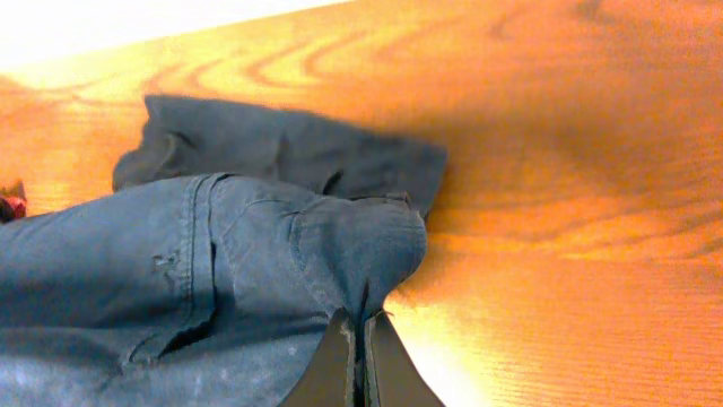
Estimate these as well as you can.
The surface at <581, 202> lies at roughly thirty-four centimetres from the camera.
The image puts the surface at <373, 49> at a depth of forty-seven centimetres.
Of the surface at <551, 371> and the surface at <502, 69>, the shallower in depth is the surface at <551, 371>.
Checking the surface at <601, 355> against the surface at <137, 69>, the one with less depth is the surface at <601, 355>.
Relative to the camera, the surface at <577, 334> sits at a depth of thirty-two centimetres.
